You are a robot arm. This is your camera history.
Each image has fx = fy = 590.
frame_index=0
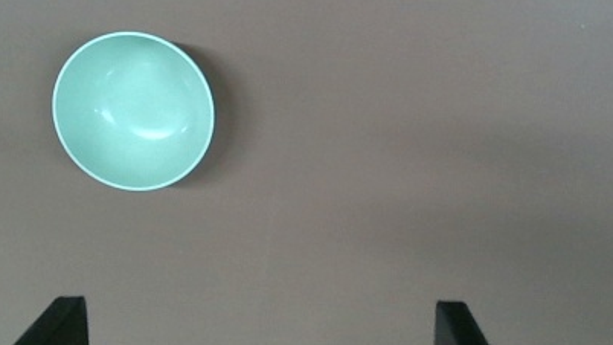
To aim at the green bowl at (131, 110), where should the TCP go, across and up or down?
left: 14.3 cm, up: 0.6 cm

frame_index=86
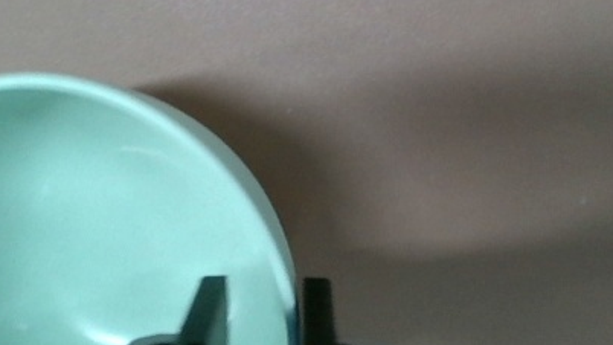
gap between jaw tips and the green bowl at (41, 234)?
9.3 cm

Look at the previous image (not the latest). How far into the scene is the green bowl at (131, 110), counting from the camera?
53.5 cm

